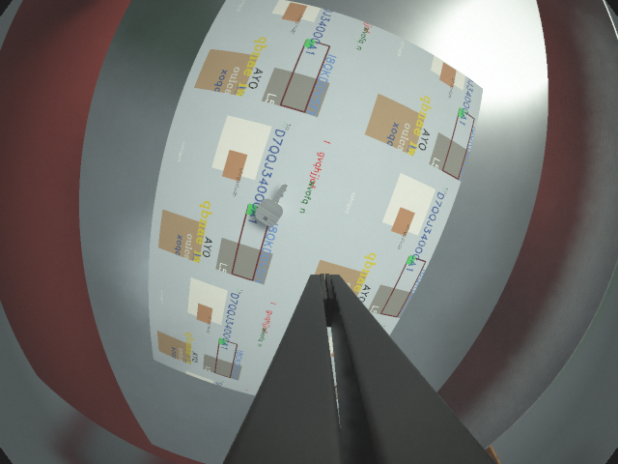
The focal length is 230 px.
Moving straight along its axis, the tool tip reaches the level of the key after 10.0 cm.
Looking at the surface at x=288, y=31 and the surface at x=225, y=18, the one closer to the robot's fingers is the surface at x=288, y=31.
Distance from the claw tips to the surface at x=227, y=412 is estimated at 37.0 cm.
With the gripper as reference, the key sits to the left.
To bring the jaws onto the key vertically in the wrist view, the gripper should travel 2.2 cm up.
